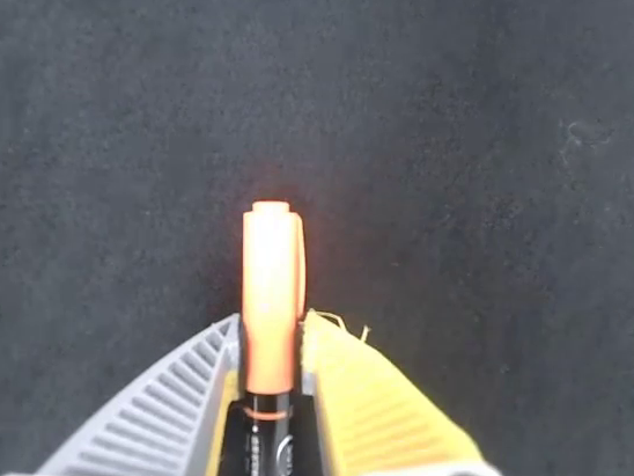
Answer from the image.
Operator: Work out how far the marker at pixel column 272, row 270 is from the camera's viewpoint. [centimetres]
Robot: 11.7 cm
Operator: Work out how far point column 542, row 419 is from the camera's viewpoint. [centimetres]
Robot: 15.5 cm
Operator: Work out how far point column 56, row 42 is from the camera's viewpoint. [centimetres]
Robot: 10.4 cm
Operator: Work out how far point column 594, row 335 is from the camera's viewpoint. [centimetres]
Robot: 15.6 cm
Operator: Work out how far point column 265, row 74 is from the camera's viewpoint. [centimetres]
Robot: 11.8 cm
